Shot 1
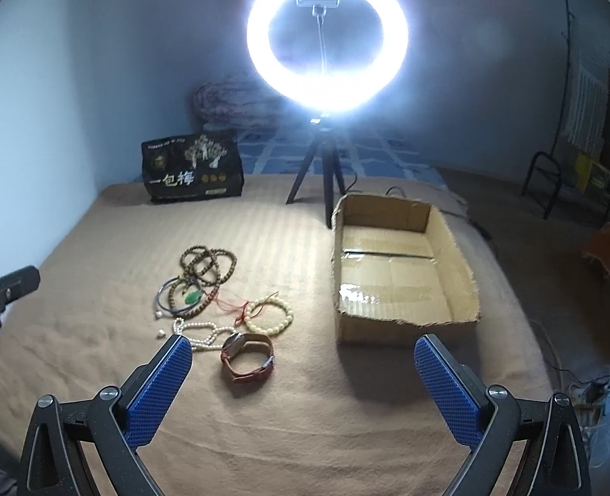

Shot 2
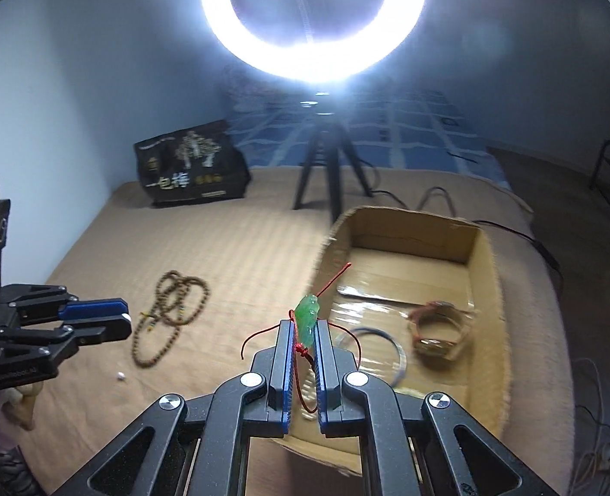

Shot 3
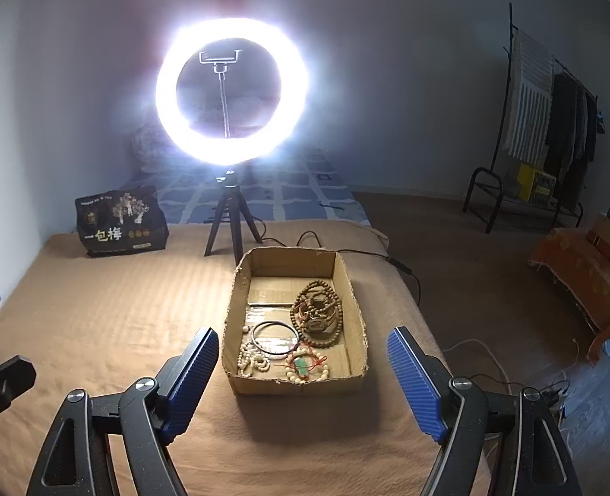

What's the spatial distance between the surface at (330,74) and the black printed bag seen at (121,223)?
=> 1462 mm.
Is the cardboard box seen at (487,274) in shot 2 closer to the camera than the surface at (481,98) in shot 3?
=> Yes.
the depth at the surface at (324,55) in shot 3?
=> 1320 mm.
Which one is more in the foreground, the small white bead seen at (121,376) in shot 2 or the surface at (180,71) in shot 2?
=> The small white bead seen at (121,376) in shot 2.
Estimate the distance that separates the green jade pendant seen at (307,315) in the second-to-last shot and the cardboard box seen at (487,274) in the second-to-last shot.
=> 211 mm.
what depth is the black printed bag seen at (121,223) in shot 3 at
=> 511 mm.
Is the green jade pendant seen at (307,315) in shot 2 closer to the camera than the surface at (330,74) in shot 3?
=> Yes.
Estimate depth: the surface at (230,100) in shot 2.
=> 1017 mm.
